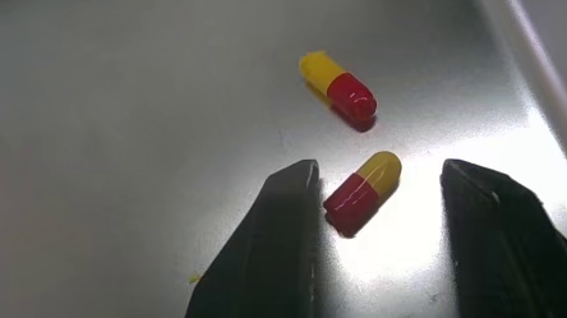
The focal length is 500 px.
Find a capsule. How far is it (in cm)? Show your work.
Position in the image: (355, 201)
Edge pixels: (332, 225), (398, 159)
Span in pixels = √((398 - 332)² + (225 - 159)²) = 93 px
Physical span ≈ 1.8 cm
Depth = focal length · physical span / span in pixels = 500 · 1.8 / 93 = 9.7 cm
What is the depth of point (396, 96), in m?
0.113
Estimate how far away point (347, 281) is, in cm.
9.3
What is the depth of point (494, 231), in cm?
7.3
